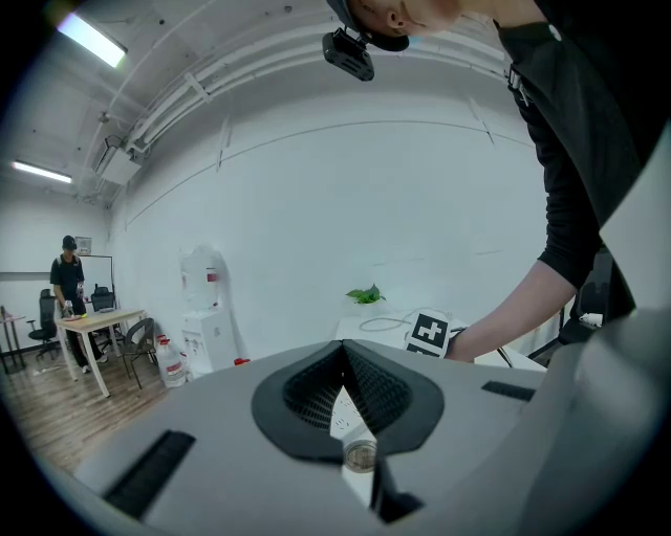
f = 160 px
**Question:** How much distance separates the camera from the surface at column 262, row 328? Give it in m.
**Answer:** 1.036

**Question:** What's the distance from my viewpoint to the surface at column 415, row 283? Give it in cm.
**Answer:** 93.8

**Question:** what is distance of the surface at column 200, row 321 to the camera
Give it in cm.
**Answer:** 77.7

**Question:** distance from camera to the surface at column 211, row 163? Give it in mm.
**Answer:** 1114

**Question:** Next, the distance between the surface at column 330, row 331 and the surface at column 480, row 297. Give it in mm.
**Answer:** 1075

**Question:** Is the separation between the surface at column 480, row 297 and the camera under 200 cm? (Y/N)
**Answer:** Y

